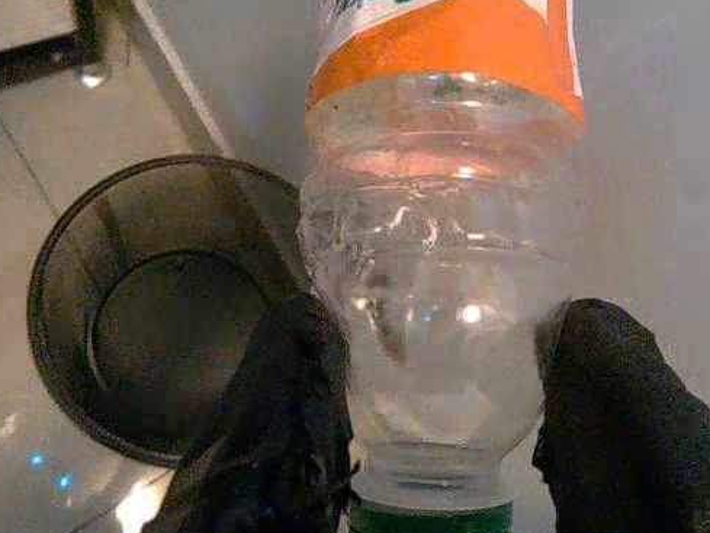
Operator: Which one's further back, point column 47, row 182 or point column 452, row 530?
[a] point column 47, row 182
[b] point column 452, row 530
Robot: a
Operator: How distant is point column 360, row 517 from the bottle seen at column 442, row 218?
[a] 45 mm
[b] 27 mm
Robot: a
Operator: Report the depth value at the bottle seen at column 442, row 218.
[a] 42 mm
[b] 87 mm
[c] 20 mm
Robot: b
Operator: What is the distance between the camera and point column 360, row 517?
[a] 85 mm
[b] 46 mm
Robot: a
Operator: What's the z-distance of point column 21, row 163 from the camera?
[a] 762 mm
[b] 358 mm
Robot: a
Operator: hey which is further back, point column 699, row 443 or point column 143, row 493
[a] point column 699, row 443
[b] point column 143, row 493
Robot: b
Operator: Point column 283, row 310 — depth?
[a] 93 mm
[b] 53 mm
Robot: a
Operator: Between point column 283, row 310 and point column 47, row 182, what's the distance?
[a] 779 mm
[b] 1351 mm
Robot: a
